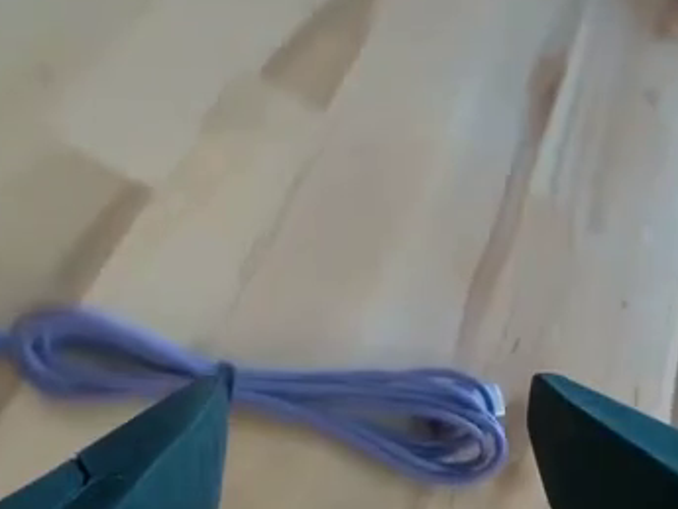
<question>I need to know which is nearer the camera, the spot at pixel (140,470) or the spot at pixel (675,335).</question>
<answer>spot at pixel (140,470)</answer>
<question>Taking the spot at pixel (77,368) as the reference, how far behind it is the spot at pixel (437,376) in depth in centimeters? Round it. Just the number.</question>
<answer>4</answer>
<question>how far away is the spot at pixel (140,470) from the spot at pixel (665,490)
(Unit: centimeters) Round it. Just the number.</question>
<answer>6</answer>
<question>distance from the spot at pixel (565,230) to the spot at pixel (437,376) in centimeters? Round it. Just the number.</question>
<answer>10</answer>
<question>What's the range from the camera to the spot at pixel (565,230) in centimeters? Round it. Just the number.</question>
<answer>28</answer>
